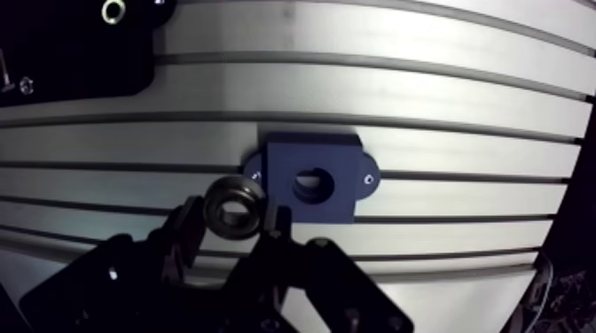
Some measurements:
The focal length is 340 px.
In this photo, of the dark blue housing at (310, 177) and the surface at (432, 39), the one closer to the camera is the surface at (432, 39).
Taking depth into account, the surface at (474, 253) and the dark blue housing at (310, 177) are 22 centimeters apart.
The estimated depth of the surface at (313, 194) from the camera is 29 centimeters.
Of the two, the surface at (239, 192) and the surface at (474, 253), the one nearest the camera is the surface at (239, 192).
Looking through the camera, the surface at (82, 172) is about 30 centimeters away.
